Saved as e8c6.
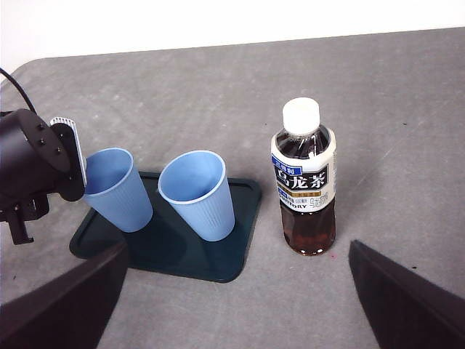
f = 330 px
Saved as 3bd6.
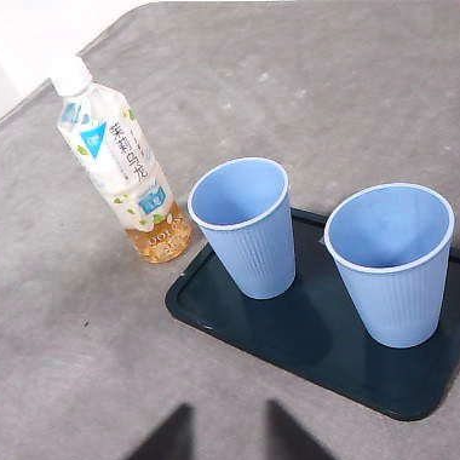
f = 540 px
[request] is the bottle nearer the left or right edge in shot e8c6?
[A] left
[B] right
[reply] B
